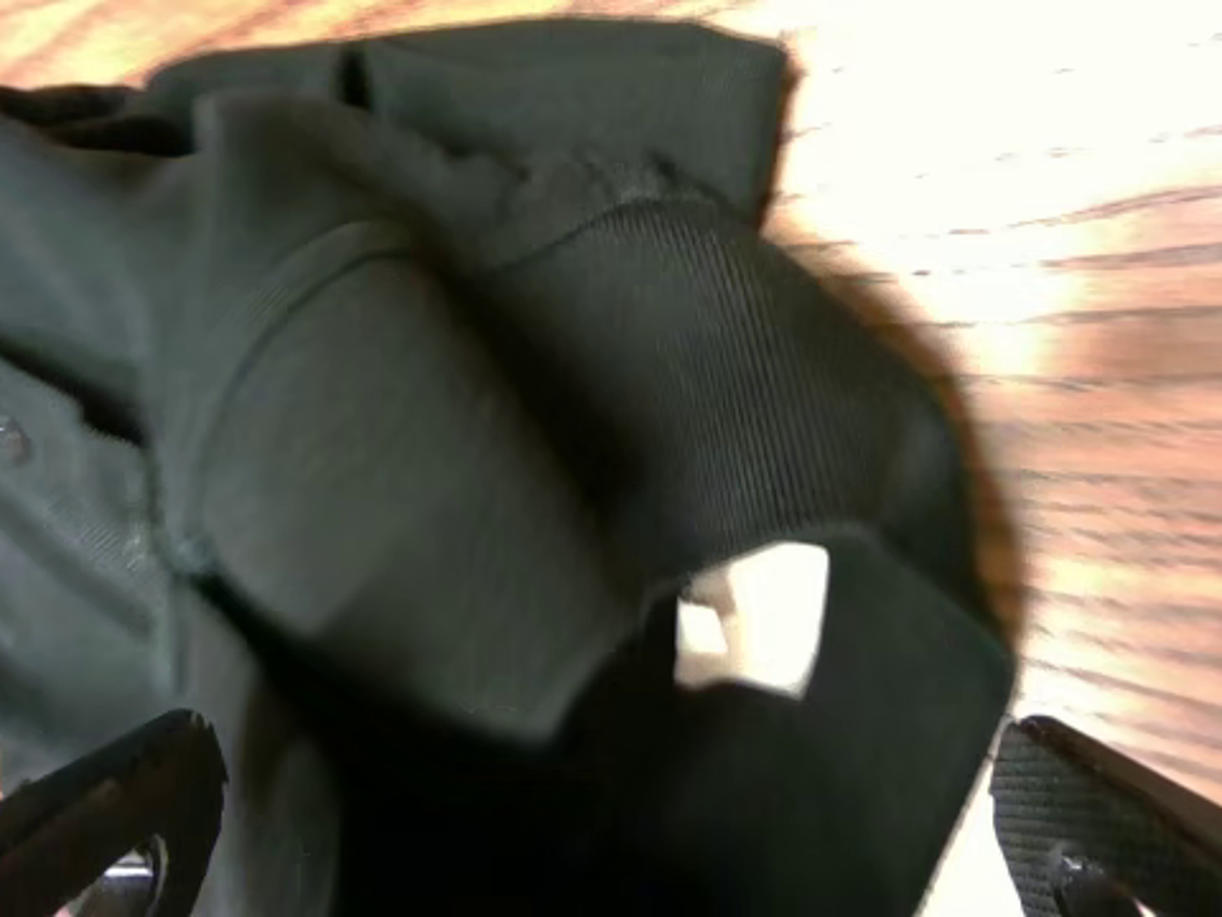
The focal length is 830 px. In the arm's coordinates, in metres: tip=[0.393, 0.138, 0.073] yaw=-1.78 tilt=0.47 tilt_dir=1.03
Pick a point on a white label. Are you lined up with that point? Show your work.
White label: pixel (754, 612)
Spot straight below the gripper: (777, 535)
Offset right in the picture ≈ -0.003 m
Offset up in the picture ≈ -0.018 m
Picture right, in the arm's axes = (cos(yaw), sin(yaw)) = (cos(-1.78), sin(-1.78)) = (-0.208, -0.978)
Picture up, in the arm's axes = (-sin(yaw), cos(yaw)) = (0.978, -0.208)
Move = offset right × picture right + offset up × picture up = -0.003 × (-0.208, -0.978) + (-0.018) × (0.978, -0.208) = (-0.017, 0.007) m
New position = tip + move = (0.393, 0.138) + (-0.017, 0.007) = (0.376, 0.145) m
Distance to move = √((-0.017)² + 0.007²) = 0.018 m
Lined up (within 0.02 m)? 0.018 < 0.02, so yes
